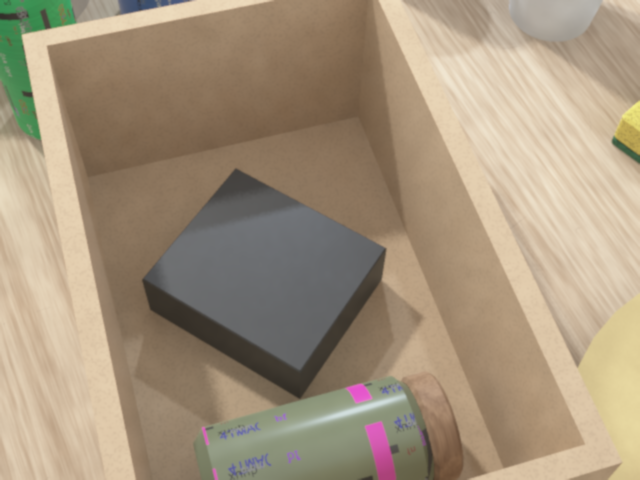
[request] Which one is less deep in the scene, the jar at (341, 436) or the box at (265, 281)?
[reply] The jar.
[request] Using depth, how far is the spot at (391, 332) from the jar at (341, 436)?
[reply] 10.9 cm.
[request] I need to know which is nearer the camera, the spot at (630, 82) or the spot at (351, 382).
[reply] The spot at (351, 382).
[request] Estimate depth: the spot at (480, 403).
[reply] 51.7 cm.
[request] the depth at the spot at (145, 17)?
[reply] 51.1 cm.
